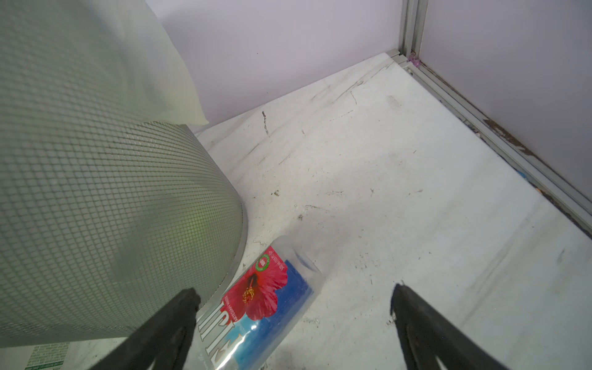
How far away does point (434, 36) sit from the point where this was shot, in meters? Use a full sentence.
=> Point (434, 36) has a depth from the camera of 0.39 m.
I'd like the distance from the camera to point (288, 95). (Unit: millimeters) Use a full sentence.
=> From the lens, point (288, 95) is about 445 mm away.
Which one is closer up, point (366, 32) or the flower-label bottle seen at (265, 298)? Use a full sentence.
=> Of point (366, 32) and the flower-label bottle seen at (265, 298), the camera is closer to the flower-label bottle seen at (265, 298).
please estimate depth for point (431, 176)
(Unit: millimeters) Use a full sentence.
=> Measured from the camera, point (431, 176) is 264 mm away.
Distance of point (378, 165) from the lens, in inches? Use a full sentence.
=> In this image, the depth of point (378, 165) is roughly 12 in.
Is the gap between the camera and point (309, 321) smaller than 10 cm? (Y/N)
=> N.
